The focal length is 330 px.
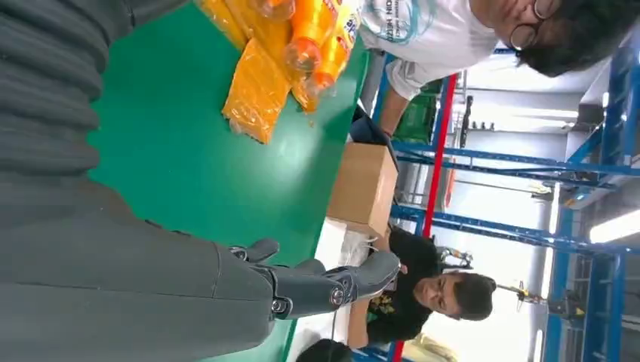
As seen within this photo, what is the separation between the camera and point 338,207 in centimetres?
88.0

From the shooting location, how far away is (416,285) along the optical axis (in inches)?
55.35

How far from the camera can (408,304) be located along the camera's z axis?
1.42m

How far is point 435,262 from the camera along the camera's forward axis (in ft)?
4.95

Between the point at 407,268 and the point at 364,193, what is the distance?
75.2cm

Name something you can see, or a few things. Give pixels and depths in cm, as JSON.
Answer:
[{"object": "brown cardboard box", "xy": [366, 185], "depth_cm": 87.3}]

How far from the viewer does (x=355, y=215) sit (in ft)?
2.81

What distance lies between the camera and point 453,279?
1252 millimetres

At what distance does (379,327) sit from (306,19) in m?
1.30

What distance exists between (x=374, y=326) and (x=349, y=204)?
821 millimetres

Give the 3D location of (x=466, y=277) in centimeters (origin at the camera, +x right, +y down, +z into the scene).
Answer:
(55.2, 35.7, 122.8)

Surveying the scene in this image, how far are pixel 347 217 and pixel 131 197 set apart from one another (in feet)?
1.90

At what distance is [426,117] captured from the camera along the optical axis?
2858mm

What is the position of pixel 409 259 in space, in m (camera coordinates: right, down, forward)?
(0.408, 0.348, 1.490)

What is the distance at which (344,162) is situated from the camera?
90.9 cm
